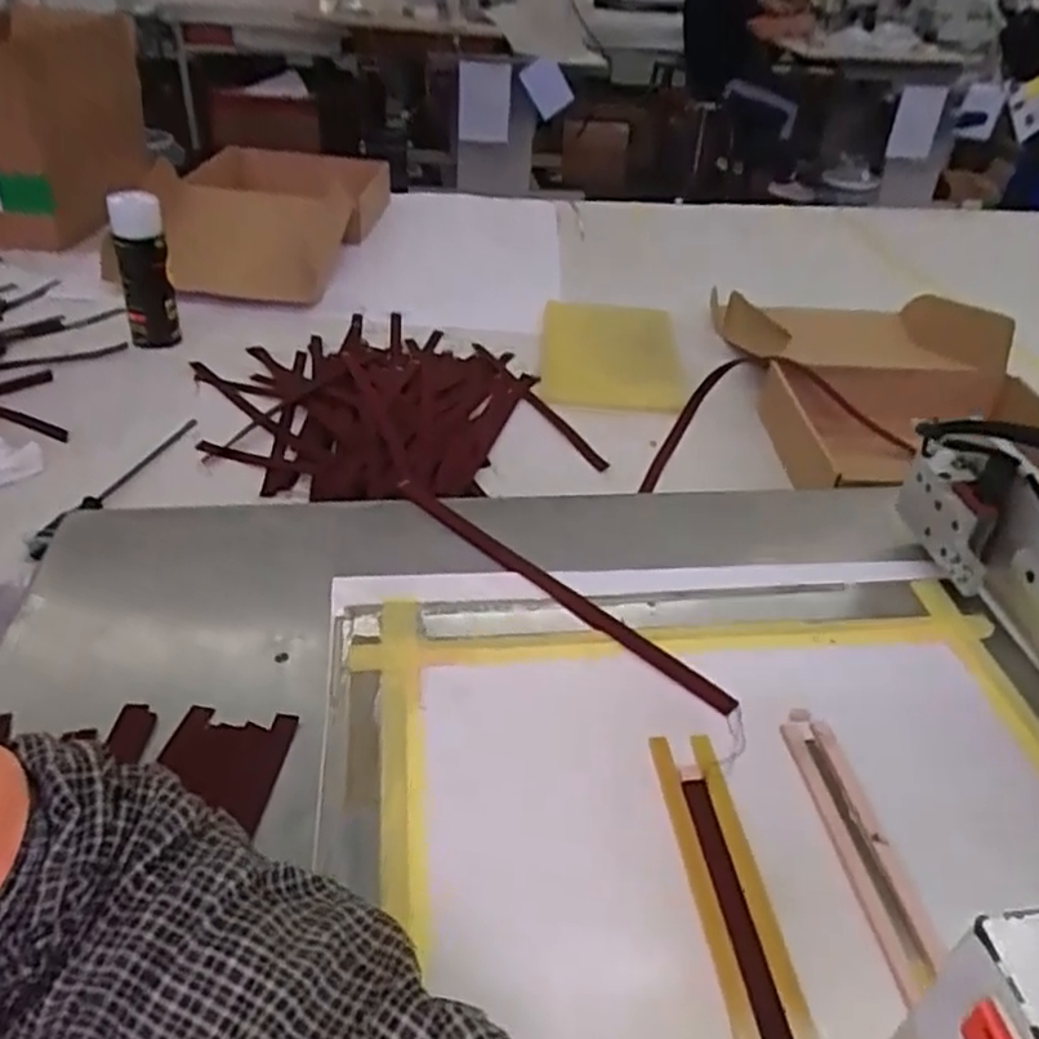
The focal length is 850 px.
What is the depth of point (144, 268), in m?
1.081
